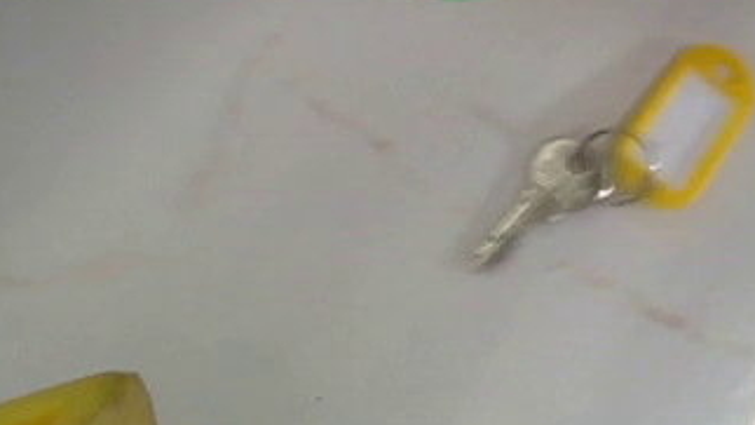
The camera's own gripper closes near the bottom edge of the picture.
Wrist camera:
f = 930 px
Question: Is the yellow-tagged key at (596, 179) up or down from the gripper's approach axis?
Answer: down

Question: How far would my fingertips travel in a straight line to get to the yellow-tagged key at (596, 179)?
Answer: 125 millimetres

